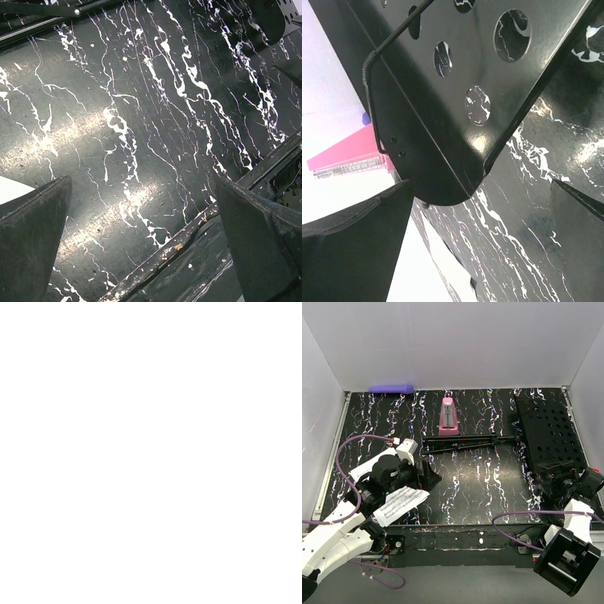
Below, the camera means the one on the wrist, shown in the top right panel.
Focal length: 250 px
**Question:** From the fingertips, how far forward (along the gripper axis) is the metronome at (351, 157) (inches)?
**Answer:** 8.7

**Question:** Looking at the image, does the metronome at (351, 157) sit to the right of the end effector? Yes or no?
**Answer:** No

